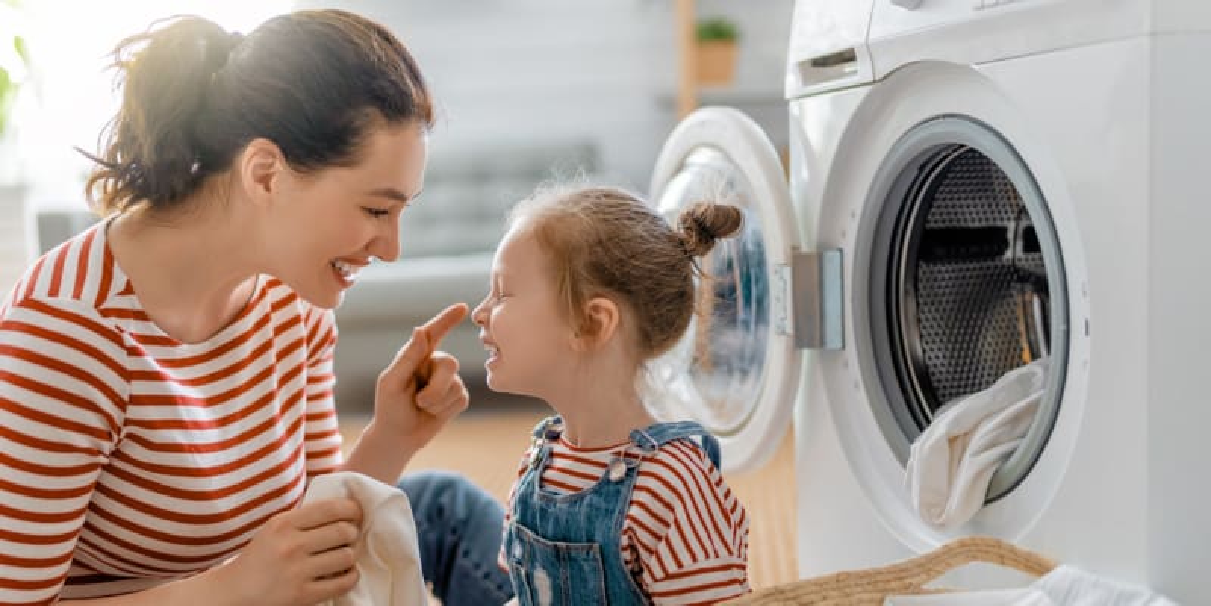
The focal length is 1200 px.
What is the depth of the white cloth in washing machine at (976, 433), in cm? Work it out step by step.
Endpoints: (1039, 359), (934, 528)
Actual size ≈ 19.2 cm
Size in the image = √((1039 - 934)² + (528 - 359)²) = 199 px
Distance from the camera = focal length · actual size / size in the image = 1200 · 19.2 / 199 = 115.8 cm
